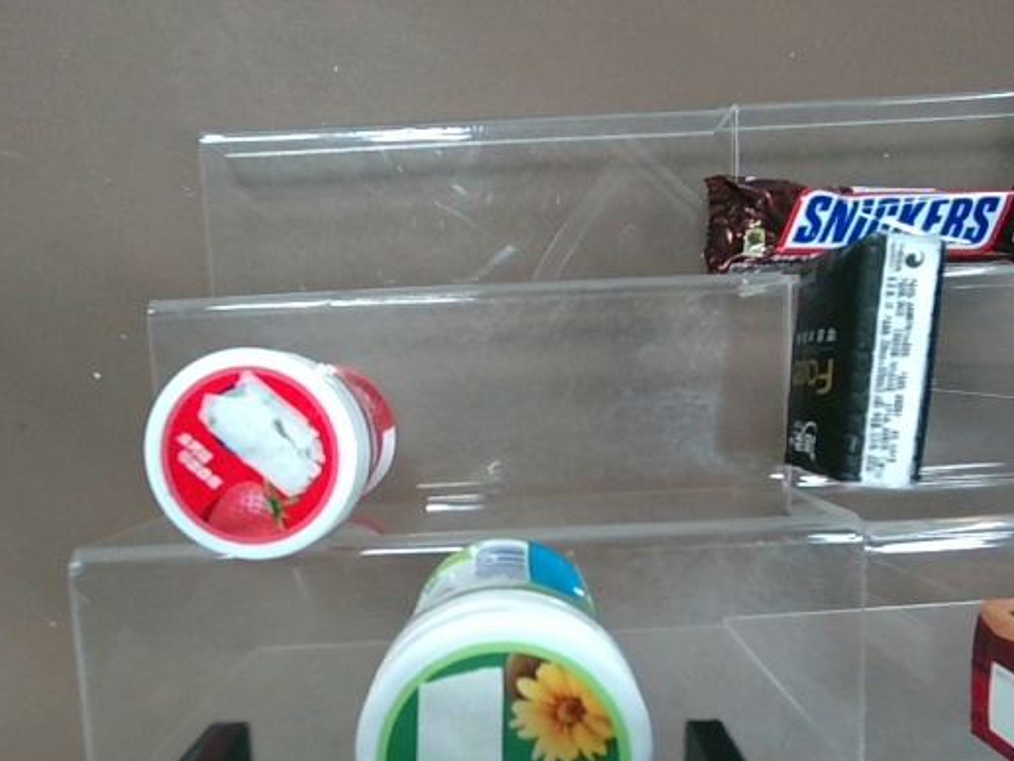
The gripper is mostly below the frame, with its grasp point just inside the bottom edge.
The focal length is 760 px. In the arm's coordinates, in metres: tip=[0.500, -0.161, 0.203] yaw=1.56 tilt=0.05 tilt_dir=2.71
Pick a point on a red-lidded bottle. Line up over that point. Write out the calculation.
Red-lidded bottle: pixel (265, 452)
Going straight down, the gripper lands at: (471, 731)
Error right in the picture ≈ -0.053 m
Error up in the picture ≈ 0.056 m
Picture right, in the arm's axes = (cos(yaw), sin(yaw)) = (cos(1.56), sin(1.56)) = (0.011, 1.000)
Picture up, in the arm's axes = (-sin(yaw), cos(yaw)) = (-1.000, 0.011)
Move = error right × picture right + error up × picture up = -0.053 × (0.011, 1.000) + 0.056 × (-1.000, 0.011) = (-0.057, -0.052) m
New position = tip + move = (0.500, -0.161) + (-0.057, -0.052) = (0.443, -0.213) m
Length of the move = √((-0.057)² + (-0.052)²) = 0.077 m
Lined up before the move (within 0.02 m)? 0.077 ≥ 0.02, so no
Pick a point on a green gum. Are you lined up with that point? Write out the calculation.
Green gum: pixel (505, 736)
Going straight down, the gripper lands at: (471, 731)
Error right in the picture ≈ 0.007 m
Error up in the picture ≈ 0.008 m
Picture right, in the arm's axes = (cos(yaw), sin(yaw)) = (cos(1.56), sin(1.56)) = (0.011, 1.000)
Picture up, in the arm's axes = (-sin(yaw), cos(yaw)) = (-1.000, 0.011)
Move = error right × picture right + error up × picture up = 0.007 × (0.011, 1.000) + 0.008 × (-1.000, 0.011) = (-0.008, 0.007) m
New position = tip + move = (0.500, -0.161) + (-0.008, 0.007) = (0.492, -0.154) m
Length of the move = √((-0.008)² + 0.007²) = 0.011 m
Lined up (within 0.02 m)? 0.011 < 0.02, so yes
